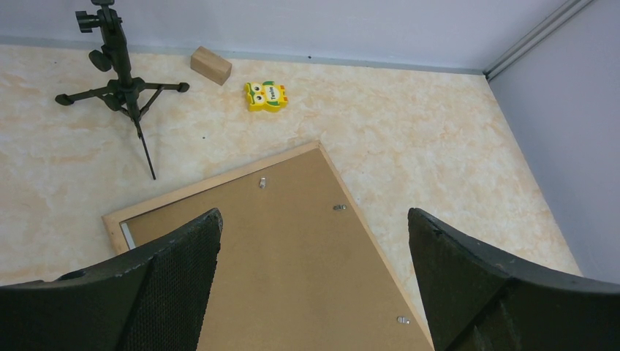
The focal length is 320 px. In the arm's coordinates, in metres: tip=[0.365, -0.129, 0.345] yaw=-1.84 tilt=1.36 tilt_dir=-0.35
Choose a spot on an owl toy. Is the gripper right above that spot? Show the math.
Owl toy: pixel (266, 96)
Going straight down, the gripper lands at: (233, 295)
Gap right in the picture ≈ 0.017 m
Gap up in the picture ≈ 0.322 m
Picture right, in the arm's axes = (cos(yaw), sin(yaw)) = (cos(-1.84), sin(-1.84)) = (-0.266, -0.964)
Picture up, in the arm's axes = (-sin(yaw), cos(yaw)) = (0.964, -0.266)
Move = gap right * picture right + gap up * picture up = 0.017 * (-0.266, -0.964) + 0.322 * (0.964, -0.266) = (0.306, -0.102) m
Goal = tip + move = (0.365, -0.129) + (0.306, -0.102) = (0.671, -0.231) m
Length of the move = sqrt(0.306^2 + (-0.102)^2) = 0.323 m
Lined up (within 0.02 m)? 0.323 >= 0.02, so no
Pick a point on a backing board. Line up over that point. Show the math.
Backing board: pixel (292, 256)
Going straight down, the gripper lands at: (233, 295)
Gap right in the picture ≈ 0.079 m
Gap up in the picture ≈ 0.057 m
Picture right, in the arm's axes = (cos(yaw), sin(yaw)) = (cos(-1.84), sin(-1.84)) = (-0.266, -0.964)
Picture up, in the arm's axes = (-sin(yaw), cos(yaw)) = (0.964, -0.266)
Move = gap right * picture right + gap up * picture up = 0.079 * (-0.266, -0.964) + 0.057 * (0.964, -0.266) = (0.034, -0.091) m
Goal = tip + move = (0.365, -0.129) + (0.034, -0.091) = (0.399, -0.220) m
Length of the move = sqrt(0.034^2 + (-0.091)^2) = 0.097 m
Lined up before moving (within 0.02 m)? 0.097 >= 0.02, so no
